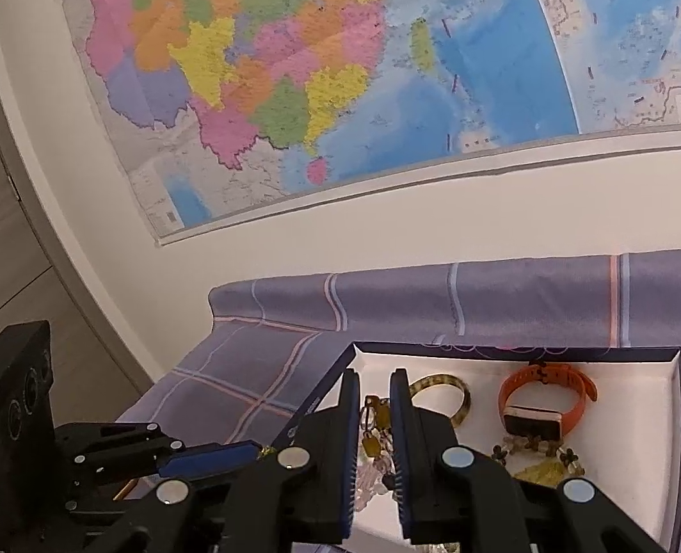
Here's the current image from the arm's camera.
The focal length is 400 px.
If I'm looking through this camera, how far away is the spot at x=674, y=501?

12.9 cm

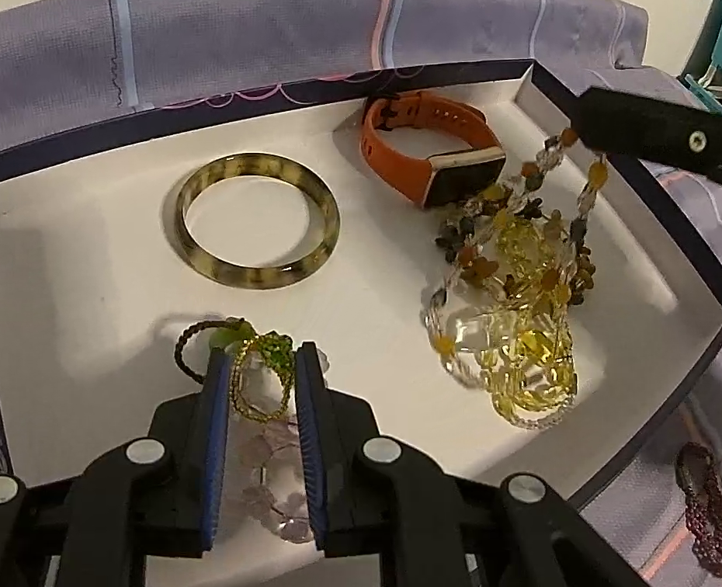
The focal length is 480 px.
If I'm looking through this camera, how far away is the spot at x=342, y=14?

25.7 cm

